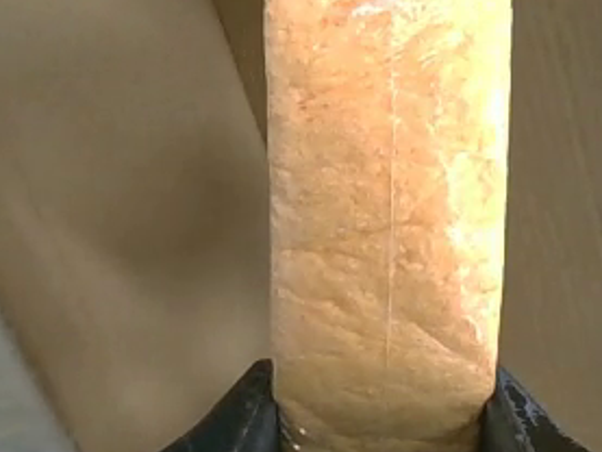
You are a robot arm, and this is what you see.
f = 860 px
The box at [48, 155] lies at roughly 9.3 inches from the camera.
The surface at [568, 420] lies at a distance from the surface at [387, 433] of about 4.0 inches.
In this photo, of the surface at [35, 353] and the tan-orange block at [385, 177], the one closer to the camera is the tan-orange block at [385, 177].
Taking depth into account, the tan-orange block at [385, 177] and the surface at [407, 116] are 0.3 inches apart.
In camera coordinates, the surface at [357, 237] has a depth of 4.6 inches.
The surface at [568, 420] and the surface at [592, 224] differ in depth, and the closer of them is the surface at [592, 224].
